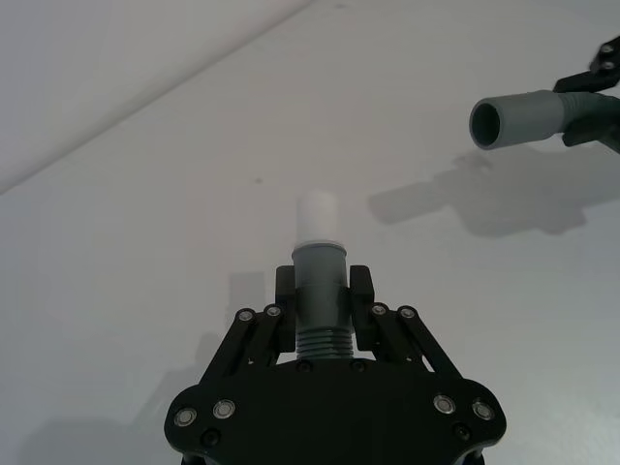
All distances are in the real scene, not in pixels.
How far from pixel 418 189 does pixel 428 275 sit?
0.258ft

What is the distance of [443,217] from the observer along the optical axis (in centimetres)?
29.4

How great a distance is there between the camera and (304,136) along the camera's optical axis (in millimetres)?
364

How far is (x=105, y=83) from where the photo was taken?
37.3cm

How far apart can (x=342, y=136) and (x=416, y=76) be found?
112 millimetres

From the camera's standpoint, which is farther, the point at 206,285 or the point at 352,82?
the point at 352,82

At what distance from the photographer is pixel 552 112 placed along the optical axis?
0.626 ft

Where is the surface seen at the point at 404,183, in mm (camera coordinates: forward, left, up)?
(317, -79, 42)

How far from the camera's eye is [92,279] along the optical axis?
0.988ft

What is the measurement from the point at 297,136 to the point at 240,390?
0.960 feet

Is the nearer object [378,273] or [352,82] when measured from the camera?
[378,273]

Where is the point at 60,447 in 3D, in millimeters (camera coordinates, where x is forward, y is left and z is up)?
(234, 154, -132)

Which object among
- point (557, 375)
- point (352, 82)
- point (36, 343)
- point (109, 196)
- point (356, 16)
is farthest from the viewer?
point (356, 16)

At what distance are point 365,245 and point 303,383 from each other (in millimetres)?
187

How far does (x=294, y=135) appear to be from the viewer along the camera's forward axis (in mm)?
366

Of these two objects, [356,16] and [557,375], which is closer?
[557,375]

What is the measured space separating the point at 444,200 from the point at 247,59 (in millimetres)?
291

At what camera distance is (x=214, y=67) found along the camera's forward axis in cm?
44.5

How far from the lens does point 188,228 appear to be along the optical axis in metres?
0.319

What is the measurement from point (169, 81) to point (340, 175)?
0.237m

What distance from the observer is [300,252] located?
0.560 feet

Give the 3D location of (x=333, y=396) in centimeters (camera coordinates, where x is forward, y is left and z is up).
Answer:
(10.5, -0.7, -4.5)

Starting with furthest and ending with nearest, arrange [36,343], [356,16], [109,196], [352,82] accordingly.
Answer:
1. [356,16]
2. [352,82]
3. [109,196]
4. [36,343]
